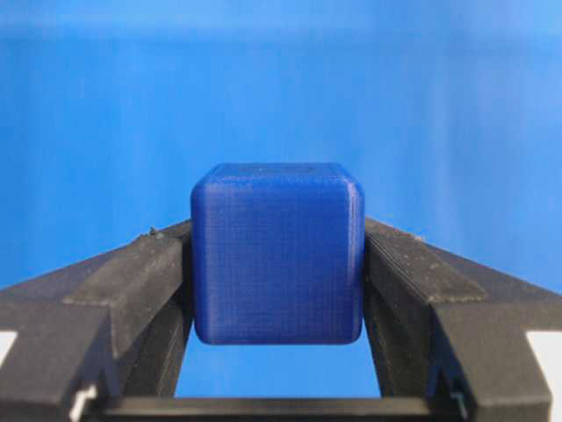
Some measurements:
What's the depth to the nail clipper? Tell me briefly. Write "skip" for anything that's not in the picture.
skip
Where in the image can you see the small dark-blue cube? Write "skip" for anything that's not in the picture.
(278, 251)
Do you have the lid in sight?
no
